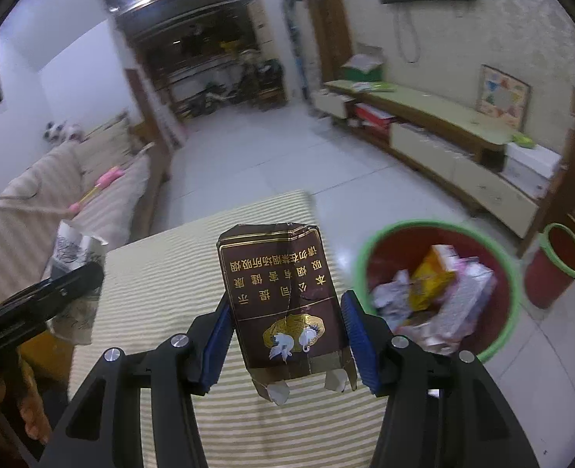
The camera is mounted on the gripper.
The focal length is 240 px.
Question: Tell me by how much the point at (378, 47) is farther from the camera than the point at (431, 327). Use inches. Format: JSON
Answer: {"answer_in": 42.1}

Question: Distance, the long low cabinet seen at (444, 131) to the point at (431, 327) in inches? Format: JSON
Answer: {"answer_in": 40.4}

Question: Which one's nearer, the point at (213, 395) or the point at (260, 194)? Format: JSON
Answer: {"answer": "point at (213, 395)"}

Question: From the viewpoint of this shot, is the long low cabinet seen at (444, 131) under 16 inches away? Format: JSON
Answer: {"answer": false}

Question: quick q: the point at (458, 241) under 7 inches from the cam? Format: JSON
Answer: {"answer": false}

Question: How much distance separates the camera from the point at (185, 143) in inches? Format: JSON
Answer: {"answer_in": 104.9}

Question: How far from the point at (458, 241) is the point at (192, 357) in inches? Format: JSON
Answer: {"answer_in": 16.1}

